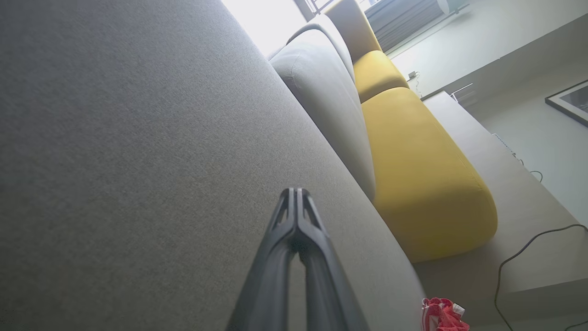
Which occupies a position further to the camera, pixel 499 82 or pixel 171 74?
pixel 499 82

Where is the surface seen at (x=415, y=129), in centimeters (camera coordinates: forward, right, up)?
(106.3, 57.7, 22.0)

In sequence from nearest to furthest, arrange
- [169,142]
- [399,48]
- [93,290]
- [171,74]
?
1. [93,290]
2. [169,142]
3. [171,74]
4. [399,48]

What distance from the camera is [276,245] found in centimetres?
7.2

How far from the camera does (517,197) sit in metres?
0.851

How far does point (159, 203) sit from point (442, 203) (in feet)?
2.748

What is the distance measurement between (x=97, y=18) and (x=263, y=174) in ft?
0.601

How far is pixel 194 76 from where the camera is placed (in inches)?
8.49

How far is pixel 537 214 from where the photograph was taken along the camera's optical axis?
30.37 inches

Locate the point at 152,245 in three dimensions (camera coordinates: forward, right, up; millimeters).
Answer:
(135, -87, -43)

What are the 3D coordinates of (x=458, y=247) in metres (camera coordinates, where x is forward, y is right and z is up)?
(0.814, 0.610, -0.267)

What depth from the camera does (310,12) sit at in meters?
3.067

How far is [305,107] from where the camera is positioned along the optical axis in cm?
62.2

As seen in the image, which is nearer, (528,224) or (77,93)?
(77,93)

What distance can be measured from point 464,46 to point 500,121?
3.053 feet

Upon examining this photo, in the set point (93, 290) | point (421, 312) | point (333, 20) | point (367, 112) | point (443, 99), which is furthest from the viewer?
point (333, 20)

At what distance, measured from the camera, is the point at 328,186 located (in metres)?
0.354

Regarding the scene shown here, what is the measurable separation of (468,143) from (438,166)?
1.934 feet

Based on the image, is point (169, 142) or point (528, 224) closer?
point (169, 142)

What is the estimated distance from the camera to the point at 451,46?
2105 mm

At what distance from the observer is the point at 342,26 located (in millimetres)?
2425

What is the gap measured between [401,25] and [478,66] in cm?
192.6

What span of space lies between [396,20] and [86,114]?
12.823 feet
